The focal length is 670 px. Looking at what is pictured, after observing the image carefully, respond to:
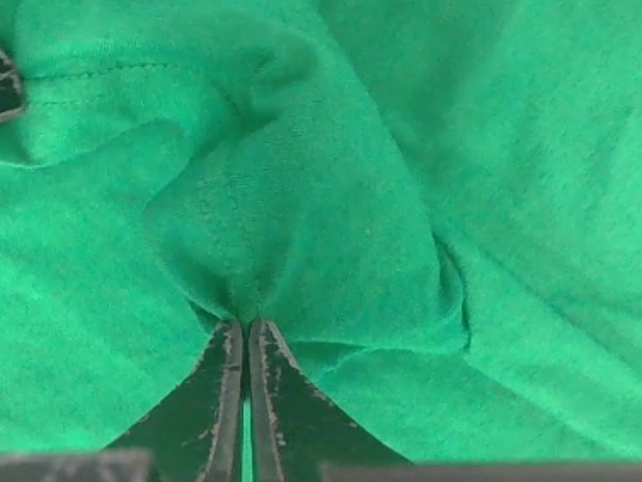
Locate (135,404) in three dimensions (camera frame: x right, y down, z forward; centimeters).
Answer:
(-5.6, 4.9, 19.5)

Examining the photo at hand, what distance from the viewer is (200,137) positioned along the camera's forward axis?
0.16m

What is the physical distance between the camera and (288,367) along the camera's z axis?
11.2 cm

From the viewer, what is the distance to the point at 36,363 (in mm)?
189

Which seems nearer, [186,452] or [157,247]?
[186,452]

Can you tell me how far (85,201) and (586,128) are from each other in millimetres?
138

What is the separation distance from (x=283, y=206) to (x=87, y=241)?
6.7 centimetres

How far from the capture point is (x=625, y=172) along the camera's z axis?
19.2 centimetres

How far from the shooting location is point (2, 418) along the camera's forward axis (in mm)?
191

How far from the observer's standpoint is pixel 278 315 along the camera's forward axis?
15.6cm

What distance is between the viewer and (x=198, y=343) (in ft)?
0.64

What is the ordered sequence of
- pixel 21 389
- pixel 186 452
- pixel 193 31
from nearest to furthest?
pixel 186 452, pixel 193 31, pixel 21 389

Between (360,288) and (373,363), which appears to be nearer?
(360,288)

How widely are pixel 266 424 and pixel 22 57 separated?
99 mm

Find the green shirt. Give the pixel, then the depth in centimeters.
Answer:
(523,94), 18.0 centimeters

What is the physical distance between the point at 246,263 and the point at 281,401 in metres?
0.06

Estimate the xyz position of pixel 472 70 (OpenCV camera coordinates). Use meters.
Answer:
(0.038, -0.043, 0.175)

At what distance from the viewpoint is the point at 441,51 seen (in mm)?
174
